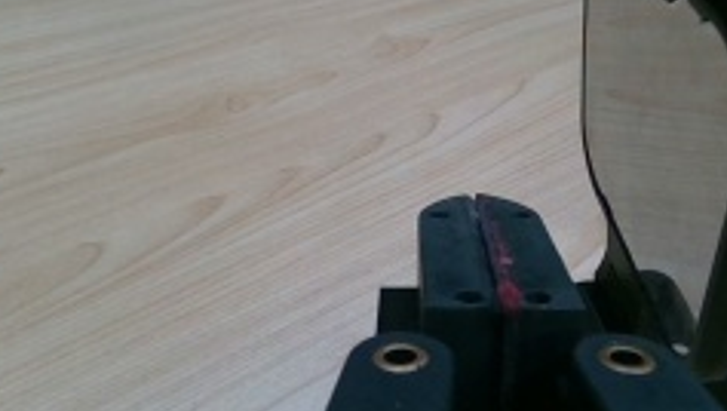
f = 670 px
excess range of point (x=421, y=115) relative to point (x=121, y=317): 10 centimetres
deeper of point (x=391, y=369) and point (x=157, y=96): point (x=157, y=96)
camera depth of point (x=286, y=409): 21 centimetres
